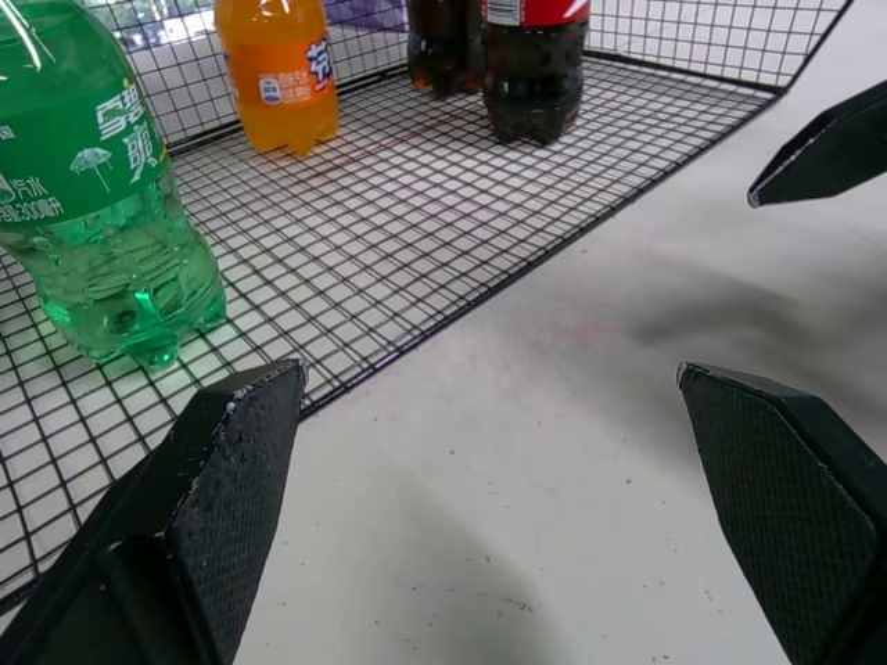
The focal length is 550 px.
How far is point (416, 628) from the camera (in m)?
0.13
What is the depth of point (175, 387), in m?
0.20
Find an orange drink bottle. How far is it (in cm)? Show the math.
Pixel: (277, 69)
Endpoints: (232, 82), (332, 68)
Span in pixels = √((332 - 232)² + (82 - 68)²) = 101 px
Actual span ≈ 5.7 cm
Depth = focal length · actual span / span in pixels = 550 · 5.7 / 101 = 31.0 cm
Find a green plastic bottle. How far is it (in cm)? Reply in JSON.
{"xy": [97, 208], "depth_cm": 16.2}
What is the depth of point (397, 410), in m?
0.18
